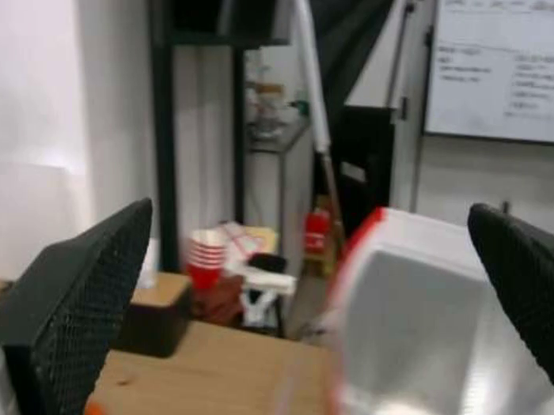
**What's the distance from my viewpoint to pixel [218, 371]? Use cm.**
65.8

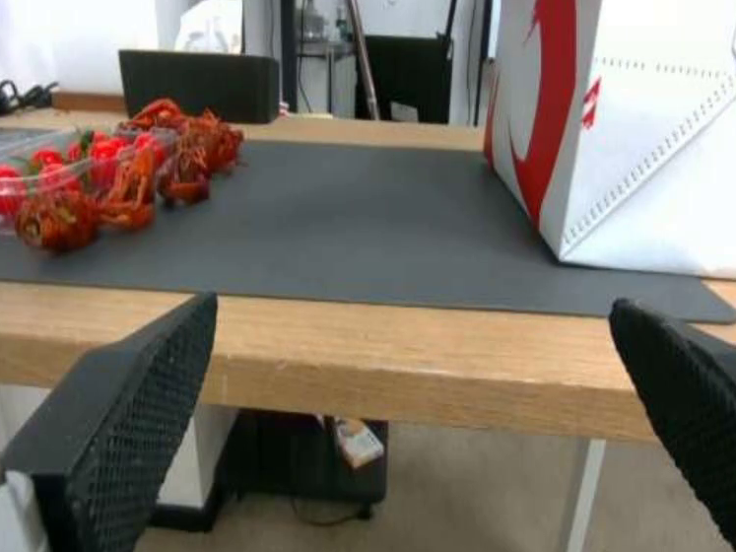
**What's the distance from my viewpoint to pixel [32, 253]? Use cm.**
30.9

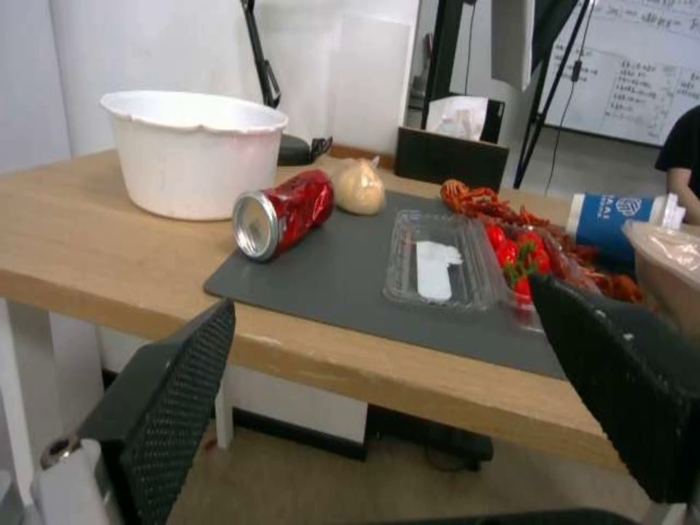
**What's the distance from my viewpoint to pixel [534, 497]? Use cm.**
117.4

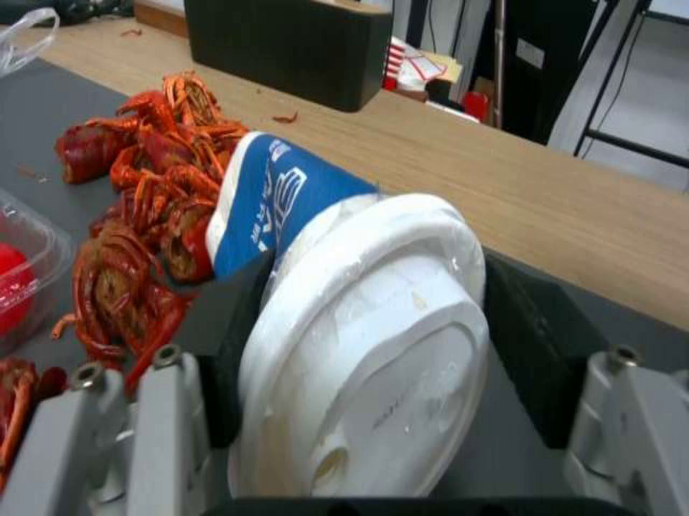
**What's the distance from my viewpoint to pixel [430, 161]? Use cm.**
33.9

